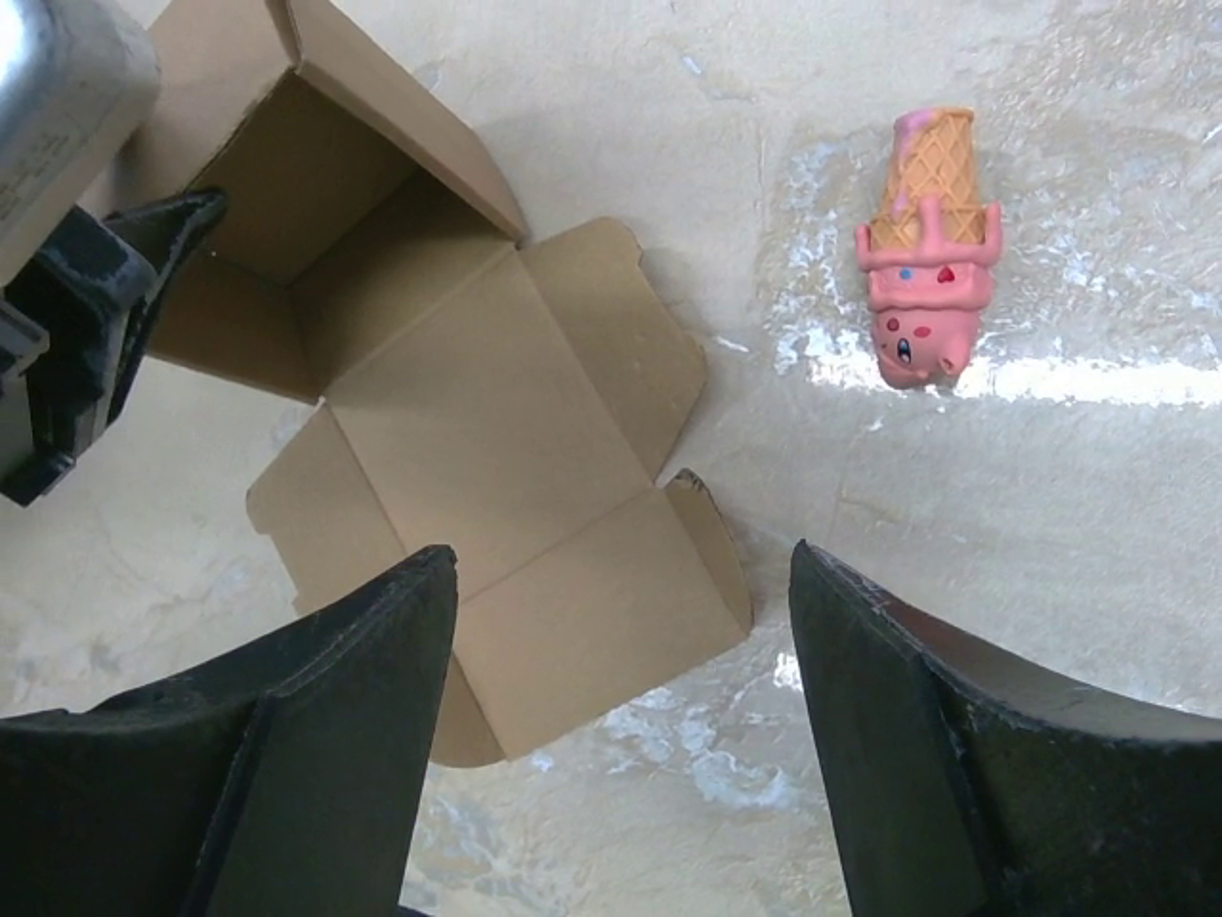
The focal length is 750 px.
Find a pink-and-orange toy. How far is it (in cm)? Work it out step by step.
Pixel: (930, 243)
Endpoints: (856, 254), (1000, 241)
Size in the image = sqrt((1000 - 856)**2 + (254 - 241)**2) = 145 px
Real size ~ 3.8 cm
Distance from the camera = focal length * real size / size in the image = 750 * 3.8 / 145 = 19.7 cm
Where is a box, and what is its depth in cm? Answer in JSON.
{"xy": [506, 386], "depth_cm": 27.8}
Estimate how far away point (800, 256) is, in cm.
24.5
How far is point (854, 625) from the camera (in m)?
0.10
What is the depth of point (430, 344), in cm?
28.8
